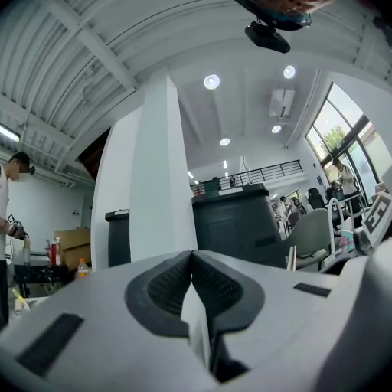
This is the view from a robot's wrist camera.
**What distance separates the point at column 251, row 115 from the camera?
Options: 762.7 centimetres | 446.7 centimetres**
446.7 centimetres

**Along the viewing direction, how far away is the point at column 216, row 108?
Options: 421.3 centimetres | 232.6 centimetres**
421.3 centimetres

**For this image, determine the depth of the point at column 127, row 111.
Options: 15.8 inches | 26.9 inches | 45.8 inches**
45.8 inches

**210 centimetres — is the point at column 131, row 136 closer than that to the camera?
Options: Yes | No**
Yes

